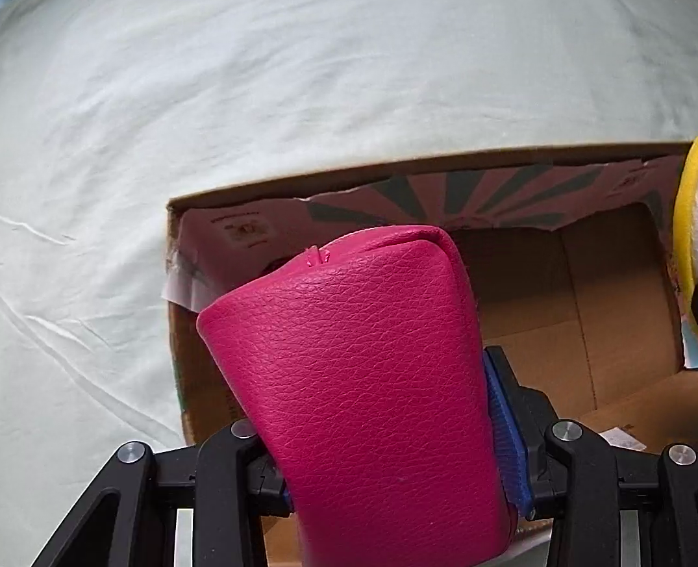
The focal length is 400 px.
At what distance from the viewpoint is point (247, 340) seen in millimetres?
78

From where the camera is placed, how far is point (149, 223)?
0.28 metres

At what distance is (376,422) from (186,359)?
0.12 meters

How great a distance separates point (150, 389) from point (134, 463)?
216 millimetres

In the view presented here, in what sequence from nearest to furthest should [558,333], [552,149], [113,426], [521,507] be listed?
[521,507], [552,149], [558,333], [113,426]

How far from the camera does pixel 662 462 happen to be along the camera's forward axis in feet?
0.18

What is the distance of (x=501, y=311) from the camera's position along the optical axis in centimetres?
24.1

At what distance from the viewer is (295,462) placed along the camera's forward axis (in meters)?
0.07

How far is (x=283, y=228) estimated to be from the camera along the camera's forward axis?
207mm

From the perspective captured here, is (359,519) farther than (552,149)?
No

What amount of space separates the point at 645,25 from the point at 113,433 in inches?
24.31

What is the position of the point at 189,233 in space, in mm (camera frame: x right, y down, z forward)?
(-76, -22, 178)

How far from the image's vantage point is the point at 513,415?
0.08 metres

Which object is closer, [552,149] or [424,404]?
[424,404]

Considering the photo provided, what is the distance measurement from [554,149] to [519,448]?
0.14m

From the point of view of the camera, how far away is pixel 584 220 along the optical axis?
0.24 meters

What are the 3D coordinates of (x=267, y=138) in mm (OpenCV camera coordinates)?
(-62, -106, 278)

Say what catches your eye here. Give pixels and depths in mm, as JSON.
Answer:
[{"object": "pink leather pouch", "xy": [369, 401], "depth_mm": 75}, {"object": "open cardboard box", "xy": [597, 310], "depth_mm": 233}]
